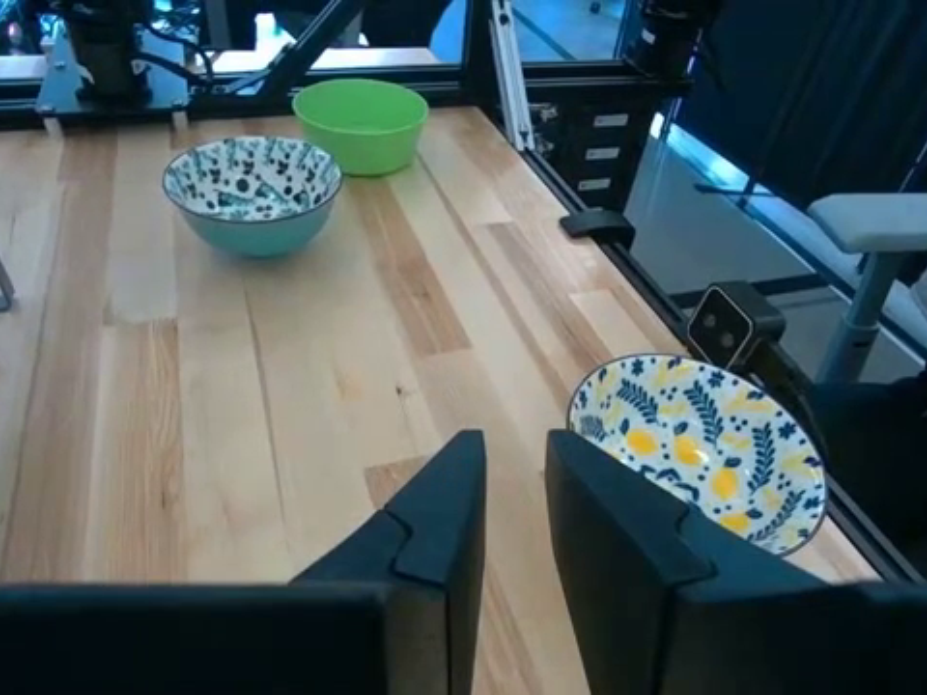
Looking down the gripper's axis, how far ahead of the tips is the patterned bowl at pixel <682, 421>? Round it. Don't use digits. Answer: Twenty-one centimetres.
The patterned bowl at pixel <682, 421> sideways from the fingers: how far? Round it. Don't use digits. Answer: Right: eleven centimetres.
